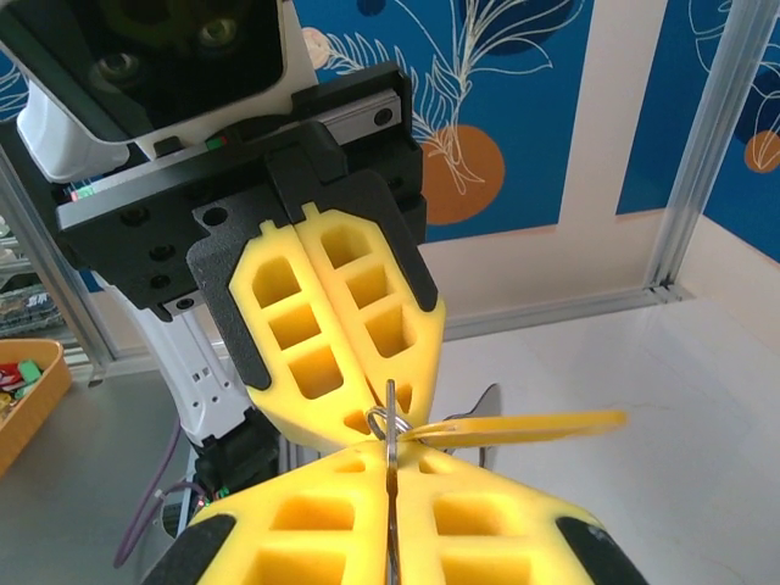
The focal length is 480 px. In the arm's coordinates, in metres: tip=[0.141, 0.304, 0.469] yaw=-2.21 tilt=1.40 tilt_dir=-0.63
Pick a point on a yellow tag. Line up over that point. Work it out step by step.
Yellow tag: at (432, 435)
Where the gripper would land: below the image
Offset right in the image ≈ 0.008 m
Offset up in the image ≈ 0.009 m
Image right, in the arm's axes = (cos(yaw), sin(yaw)) = (cos(-2.21), sin(-2.21)) = (-0.597, -0.803)
Image up, in the arm's axes = (-sin(yaw), cos(yaw)) = (0.803, -0.597)
Move = offset right * image right + offset up * image up = 0.008 * (-0.597, -0.803) + 0.009 * (0.803, -0.597) = (0.002, -0.012) m
Target = tip + move = (0.141, 0.304) + (0.002, -0.012) = (0.143, 0.292) m
Distance to move = sqrt(0.002^2 + (-0.012)^2) = 0.012 m
Lined up before moving (within 0.02 m)? 0.012 < 0.02, so yes
